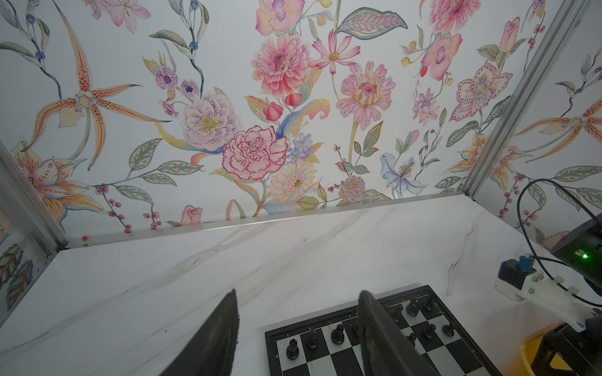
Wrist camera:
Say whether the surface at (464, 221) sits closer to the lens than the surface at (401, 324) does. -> No
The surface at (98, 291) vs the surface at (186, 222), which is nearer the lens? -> The surface at (98, 291)
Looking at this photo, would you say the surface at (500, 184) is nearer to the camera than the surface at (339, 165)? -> No
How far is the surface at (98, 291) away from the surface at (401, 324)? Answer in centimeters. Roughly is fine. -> 53cm
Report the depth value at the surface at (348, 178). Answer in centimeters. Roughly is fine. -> 64cm
